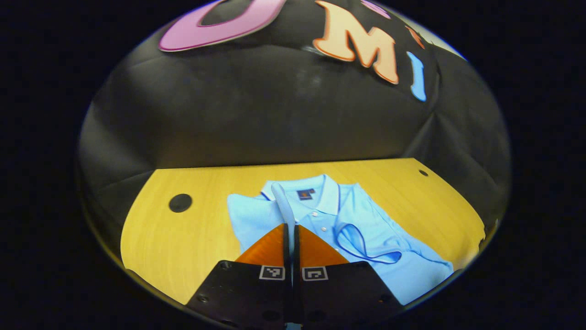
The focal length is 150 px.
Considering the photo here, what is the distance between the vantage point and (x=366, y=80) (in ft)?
0.90

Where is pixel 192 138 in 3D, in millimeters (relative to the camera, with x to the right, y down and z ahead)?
(-216, -75, 257)

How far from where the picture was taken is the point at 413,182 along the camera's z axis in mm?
385

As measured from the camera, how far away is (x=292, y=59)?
212 mm

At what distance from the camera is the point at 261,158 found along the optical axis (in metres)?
0.35

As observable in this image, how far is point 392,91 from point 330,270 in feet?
1.63

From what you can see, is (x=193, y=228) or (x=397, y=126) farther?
(x=397, y=126)

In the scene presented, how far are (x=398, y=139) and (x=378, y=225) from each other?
15.64 inches

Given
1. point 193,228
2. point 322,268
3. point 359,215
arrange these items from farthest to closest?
point 359,215, point 193,228, point 322,268

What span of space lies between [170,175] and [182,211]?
0.14 metres

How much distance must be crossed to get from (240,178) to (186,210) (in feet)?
0.48

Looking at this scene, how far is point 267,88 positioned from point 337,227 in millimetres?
318

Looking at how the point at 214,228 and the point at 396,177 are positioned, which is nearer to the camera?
the point at 214,228

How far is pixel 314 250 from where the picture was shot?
9.1 cm

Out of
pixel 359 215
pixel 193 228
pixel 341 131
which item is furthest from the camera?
pixel 341 131

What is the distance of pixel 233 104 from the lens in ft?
0.80

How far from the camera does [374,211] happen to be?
257 millimetres

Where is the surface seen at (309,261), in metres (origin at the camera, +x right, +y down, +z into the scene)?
(0.010, 0.068, 0.077)

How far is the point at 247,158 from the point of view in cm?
33.7

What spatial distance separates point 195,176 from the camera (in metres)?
0.29

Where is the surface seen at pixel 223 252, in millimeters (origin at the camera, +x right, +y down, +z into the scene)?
(-100, 135, 160)

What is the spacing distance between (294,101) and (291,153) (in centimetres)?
14.2

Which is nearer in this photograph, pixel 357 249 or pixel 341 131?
pixel 357 249
